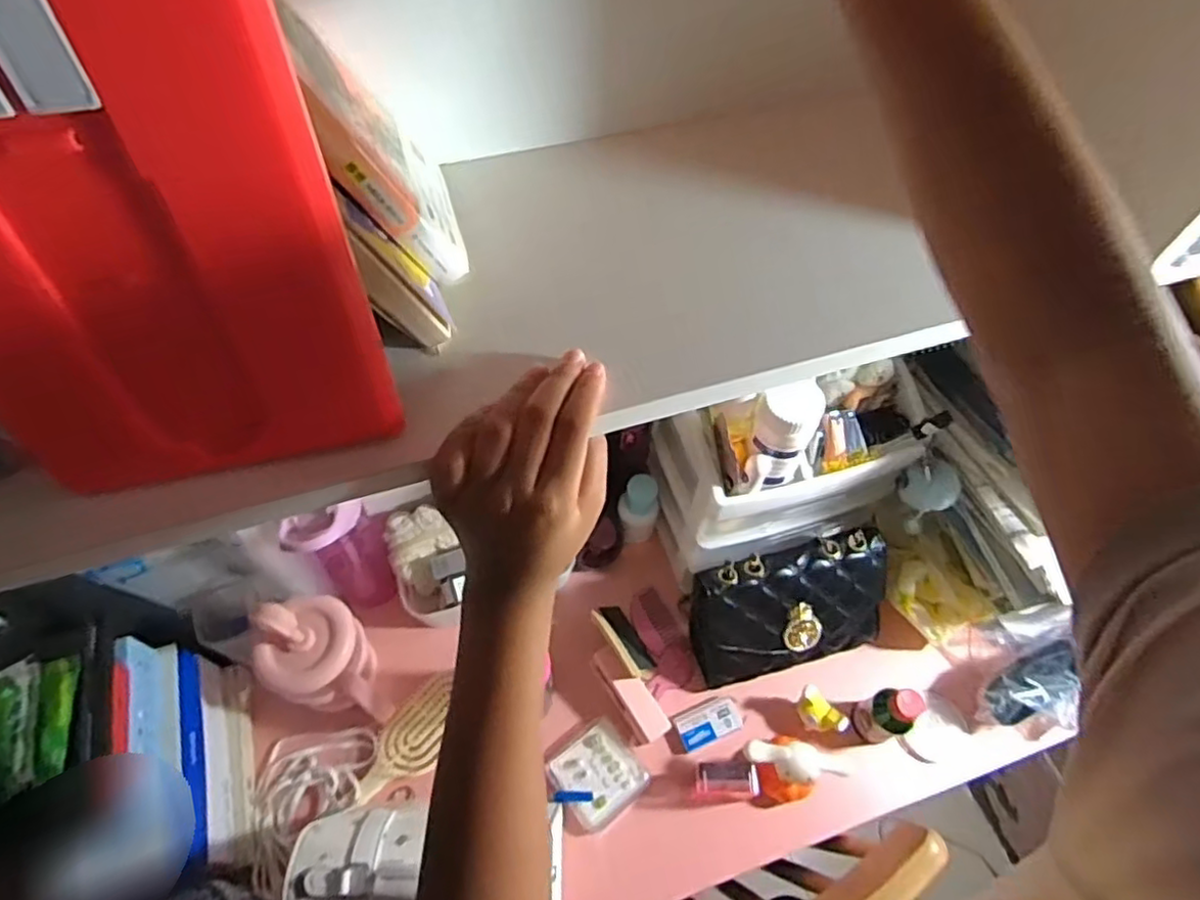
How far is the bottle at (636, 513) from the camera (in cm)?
77.1
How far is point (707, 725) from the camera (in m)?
0.700
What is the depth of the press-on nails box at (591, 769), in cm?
68.1
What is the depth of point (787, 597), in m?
0.659
